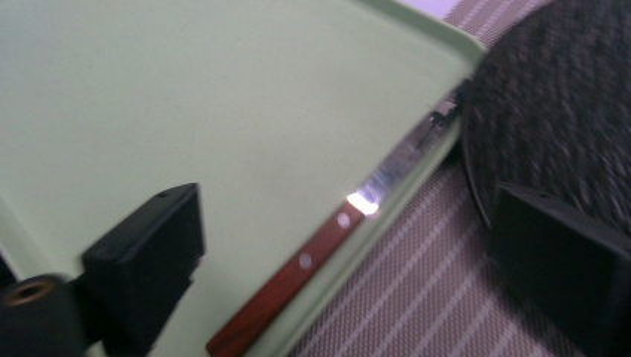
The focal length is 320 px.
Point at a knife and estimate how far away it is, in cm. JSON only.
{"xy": [240, 332], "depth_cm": 15.8}
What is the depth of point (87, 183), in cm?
20.4
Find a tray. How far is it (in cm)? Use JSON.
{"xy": [255, 98], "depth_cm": 20.9}
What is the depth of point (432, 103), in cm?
19.1
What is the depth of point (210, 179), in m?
0.193
